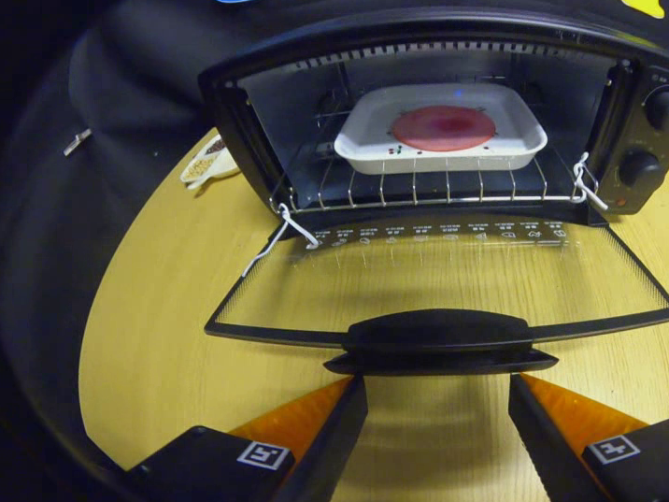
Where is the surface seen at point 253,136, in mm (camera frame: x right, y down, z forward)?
(-72, -102, 228)

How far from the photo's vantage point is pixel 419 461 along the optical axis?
147 millimetres

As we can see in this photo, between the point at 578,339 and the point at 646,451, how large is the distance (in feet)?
0.508

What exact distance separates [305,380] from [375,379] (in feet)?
0.175

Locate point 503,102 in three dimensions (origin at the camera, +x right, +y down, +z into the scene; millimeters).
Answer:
(141, -162, 219)

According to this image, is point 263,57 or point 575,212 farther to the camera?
point 575,212

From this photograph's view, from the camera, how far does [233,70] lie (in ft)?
0.532

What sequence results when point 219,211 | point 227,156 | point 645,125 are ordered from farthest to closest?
1. point 227,156
2. point 219,211
3. point 645,125

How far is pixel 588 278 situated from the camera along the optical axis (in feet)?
0.578

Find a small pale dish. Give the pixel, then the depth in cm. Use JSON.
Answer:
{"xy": [208, 162], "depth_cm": 47.2}

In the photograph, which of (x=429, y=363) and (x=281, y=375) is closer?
(x=429, y=363)

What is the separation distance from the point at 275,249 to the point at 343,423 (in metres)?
0.213

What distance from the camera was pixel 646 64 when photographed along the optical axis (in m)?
0.075

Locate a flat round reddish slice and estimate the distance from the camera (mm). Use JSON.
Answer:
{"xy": [443, 127], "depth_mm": 217}

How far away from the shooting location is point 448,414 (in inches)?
6.31

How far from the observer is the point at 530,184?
0.613 ft

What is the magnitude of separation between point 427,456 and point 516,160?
24.1 cm

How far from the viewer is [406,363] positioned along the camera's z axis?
14.6 centimetres

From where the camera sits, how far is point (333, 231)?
0.941 ft

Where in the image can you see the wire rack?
(412, 187)
